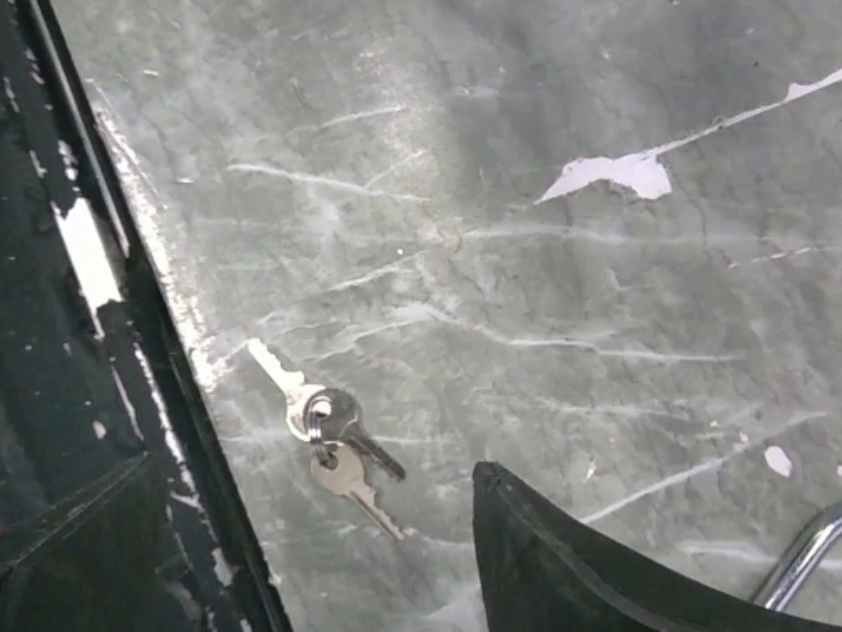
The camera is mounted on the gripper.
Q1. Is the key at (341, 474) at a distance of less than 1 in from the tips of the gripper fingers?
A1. no

